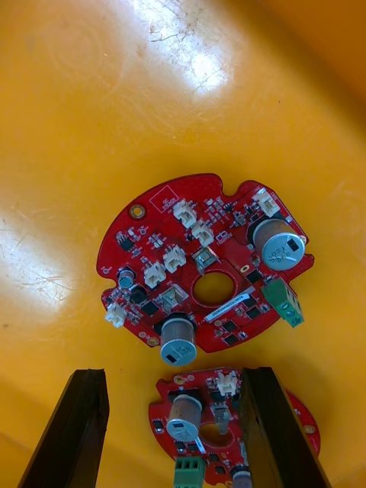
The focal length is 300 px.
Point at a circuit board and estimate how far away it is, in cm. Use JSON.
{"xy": [155, 256], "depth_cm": 12.7}
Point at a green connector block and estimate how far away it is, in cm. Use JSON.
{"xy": [277, 293], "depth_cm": 12.9}
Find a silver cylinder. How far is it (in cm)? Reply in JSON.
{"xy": [277, 245], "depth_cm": 10.8}
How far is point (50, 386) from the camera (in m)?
0.173
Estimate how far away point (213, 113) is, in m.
0.120
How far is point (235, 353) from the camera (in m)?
0.156
